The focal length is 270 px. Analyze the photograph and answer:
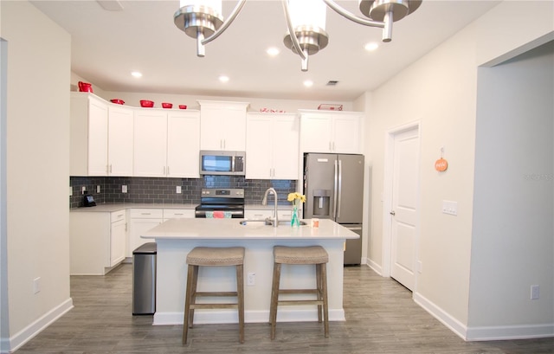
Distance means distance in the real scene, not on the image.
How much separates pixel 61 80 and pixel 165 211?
2.19 m

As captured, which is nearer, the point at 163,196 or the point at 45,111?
the point at 45,111

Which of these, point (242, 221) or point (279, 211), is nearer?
point (242, 221)

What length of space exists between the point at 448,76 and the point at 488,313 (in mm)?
2173

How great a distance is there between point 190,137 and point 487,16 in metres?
3.85

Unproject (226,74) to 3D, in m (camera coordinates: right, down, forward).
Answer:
(-0.69, -1.40, 3.67)

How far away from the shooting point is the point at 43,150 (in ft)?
7.68

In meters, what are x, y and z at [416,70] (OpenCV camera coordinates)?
(1.61, -1.23, 3.12)

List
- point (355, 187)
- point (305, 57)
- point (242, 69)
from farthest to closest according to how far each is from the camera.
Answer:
point (355, 187), point (242, 69), point (305, 57)

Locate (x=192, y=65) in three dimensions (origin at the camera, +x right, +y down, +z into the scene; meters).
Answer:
(-1.06, -1.40, 3.39)

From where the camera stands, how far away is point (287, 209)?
432 centimetres

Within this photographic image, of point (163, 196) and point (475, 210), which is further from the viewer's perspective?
point (163, 196)

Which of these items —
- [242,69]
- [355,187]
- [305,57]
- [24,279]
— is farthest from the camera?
[355,187]

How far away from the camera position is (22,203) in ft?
7.05

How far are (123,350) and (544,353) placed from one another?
3369 mm

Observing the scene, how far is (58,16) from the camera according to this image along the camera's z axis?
2377mm

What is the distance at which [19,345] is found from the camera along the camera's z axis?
2131 mm

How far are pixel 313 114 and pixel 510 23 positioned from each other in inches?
103

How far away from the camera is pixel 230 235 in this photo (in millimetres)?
2342

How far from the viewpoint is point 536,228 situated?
2.33m

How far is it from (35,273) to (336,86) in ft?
13.4

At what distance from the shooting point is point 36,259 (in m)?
2.29

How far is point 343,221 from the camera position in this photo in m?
4.21
